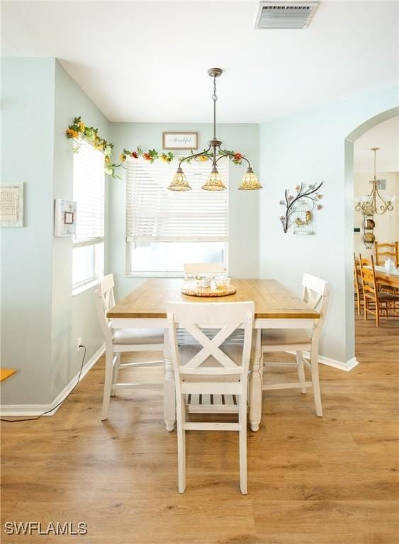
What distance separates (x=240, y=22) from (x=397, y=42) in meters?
1.13

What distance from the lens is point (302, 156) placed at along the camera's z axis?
146 inches

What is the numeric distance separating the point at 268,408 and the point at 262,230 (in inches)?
84.0

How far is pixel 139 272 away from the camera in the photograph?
4.24 meters

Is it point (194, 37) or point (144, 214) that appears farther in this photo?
point (144, 214)

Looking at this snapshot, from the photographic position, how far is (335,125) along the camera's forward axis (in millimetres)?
3398

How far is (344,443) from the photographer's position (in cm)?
215

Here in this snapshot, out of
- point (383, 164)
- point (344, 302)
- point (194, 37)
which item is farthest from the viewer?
point (383, 164)

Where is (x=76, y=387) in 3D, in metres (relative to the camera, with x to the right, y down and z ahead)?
(-1.04, 0.98, 2.94)

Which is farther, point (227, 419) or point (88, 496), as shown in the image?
point (227, 419)

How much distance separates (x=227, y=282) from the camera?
2.88 metres

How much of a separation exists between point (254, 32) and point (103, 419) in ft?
9.03

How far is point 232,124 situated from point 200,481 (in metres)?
3.61

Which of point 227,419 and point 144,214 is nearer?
point 227,419

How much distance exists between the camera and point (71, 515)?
1.60 meters

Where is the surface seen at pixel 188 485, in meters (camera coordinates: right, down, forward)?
(-0.05, 1.10, 1.78)

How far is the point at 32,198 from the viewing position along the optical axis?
2479 mm

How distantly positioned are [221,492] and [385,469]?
93cm

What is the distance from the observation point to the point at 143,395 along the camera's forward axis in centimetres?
282

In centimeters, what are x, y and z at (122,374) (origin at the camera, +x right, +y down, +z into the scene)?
(-71, 94, 320)

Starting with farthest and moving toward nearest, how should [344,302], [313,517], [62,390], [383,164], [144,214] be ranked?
1. [383,164]
2. [144,214]
3. [344,302]
4. [62,390]
5. [313,517]

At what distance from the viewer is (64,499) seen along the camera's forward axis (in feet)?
5.54

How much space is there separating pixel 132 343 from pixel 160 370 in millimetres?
971
